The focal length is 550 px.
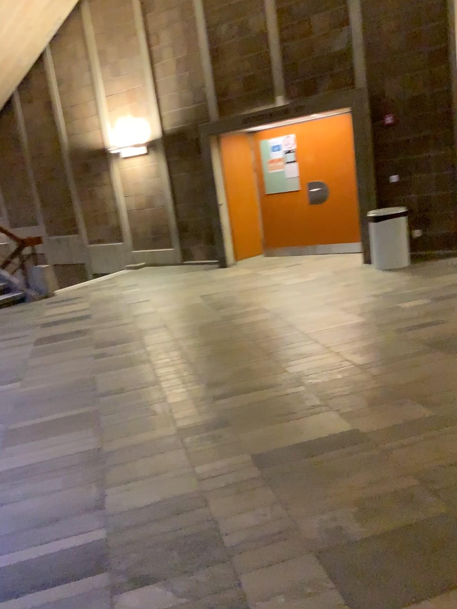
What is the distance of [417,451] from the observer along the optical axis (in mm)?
2661

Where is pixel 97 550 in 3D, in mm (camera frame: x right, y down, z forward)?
(-538, 1009, 2284)

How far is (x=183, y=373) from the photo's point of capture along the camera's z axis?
4196 mm

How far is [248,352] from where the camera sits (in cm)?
445

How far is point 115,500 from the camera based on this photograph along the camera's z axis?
263 centimetres

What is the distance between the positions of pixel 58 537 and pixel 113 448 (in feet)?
2.57

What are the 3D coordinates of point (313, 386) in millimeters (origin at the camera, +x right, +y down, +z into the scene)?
(557, 536, 3634)

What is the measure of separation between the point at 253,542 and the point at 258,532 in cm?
7

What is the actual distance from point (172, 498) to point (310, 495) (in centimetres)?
64

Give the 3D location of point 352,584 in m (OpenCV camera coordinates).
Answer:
(0.42, 0.95, 1.90)

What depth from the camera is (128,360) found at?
4.69 m

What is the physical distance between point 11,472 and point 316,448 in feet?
5.50

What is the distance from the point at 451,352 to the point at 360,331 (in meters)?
0.88

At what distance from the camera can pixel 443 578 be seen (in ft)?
6.14

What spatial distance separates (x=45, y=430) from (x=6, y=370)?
1.61 metres

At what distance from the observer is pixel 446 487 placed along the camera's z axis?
7.72ft

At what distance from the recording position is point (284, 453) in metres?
2.84

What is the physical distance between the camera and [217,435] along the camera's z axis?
3145mm
